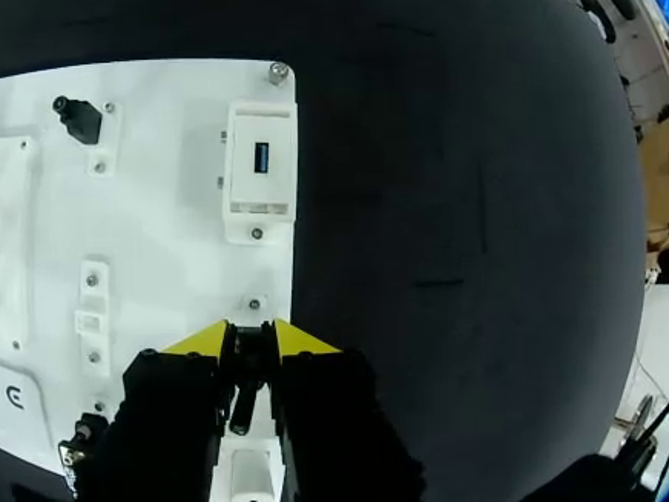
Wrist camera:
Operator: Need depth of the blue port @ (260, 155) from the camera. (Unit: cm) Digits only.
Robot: 11.8
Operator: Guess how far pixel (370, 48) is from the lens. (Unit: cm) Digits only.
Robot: 16.1
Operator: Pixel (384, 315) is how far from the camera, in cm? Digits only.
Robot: 16.6
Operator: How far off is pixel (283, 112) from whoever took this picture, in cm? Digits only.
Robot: 12.0
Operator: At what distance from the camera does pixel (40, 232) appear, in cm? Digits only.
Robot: 11.0
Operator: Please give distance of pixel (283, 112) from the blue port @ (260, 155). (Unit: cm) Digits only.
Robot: 2.0
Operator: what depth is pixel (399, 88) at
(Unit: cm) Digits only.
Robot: 16.7
